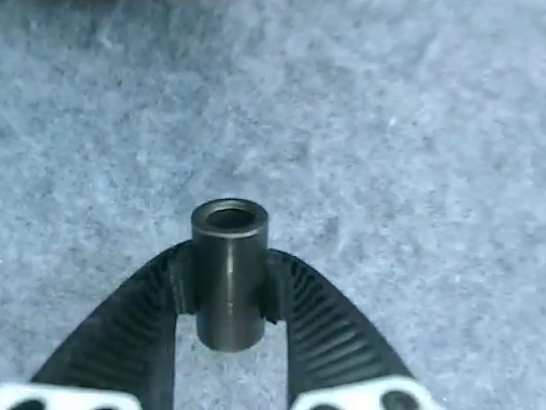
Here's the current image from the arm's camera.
Planning a pinch grasp on the dark cylindrical metal sleeve at [240, 280]: how wide is it? Roughly is fine. Answer: Approx. 17 mm.
Depth to the dark cylindrical metal sleeve at [240, 280], please. Roughly is fine. Answer: Approx. 110 mm.
Figure out the length of the dark cylindrical metal sleeve at [240, 280]. Roughly is fine. Answer: Approx. 39 mm.
